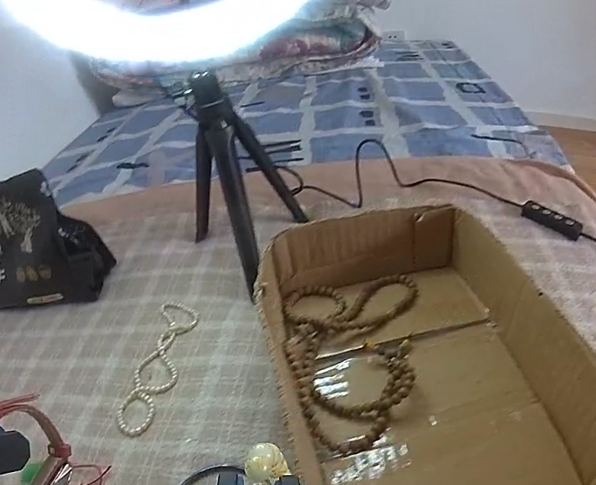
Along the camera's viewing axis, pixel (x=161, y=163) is 30 inches out.
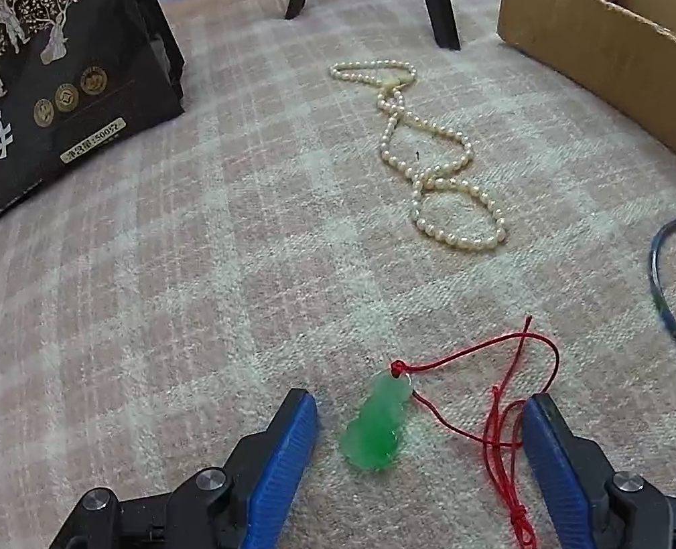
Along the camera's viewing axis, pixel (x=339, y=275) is 6 inches out.
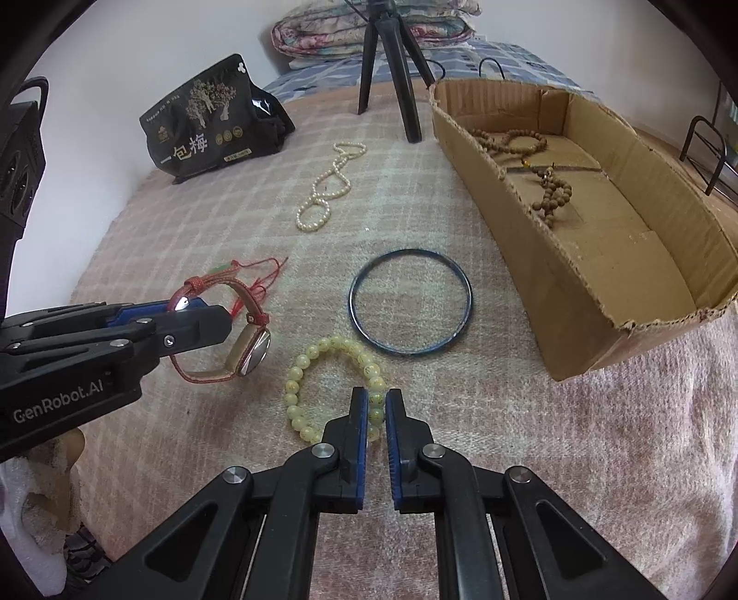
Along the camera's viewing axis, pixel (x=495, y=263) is 6 inches out.
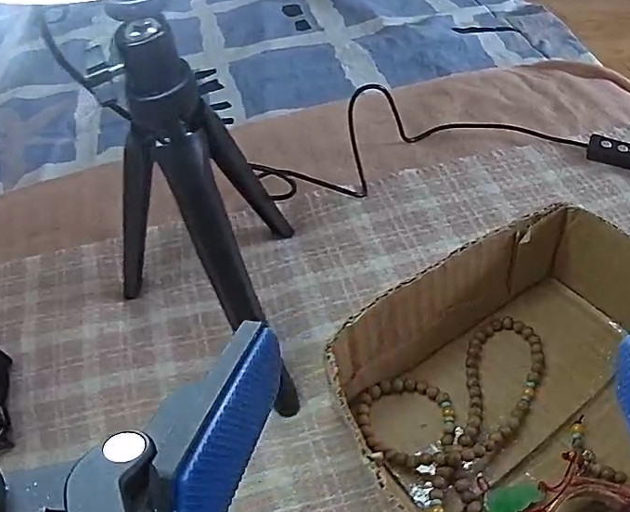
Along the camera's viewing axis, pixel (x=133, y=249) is 13 inches out.
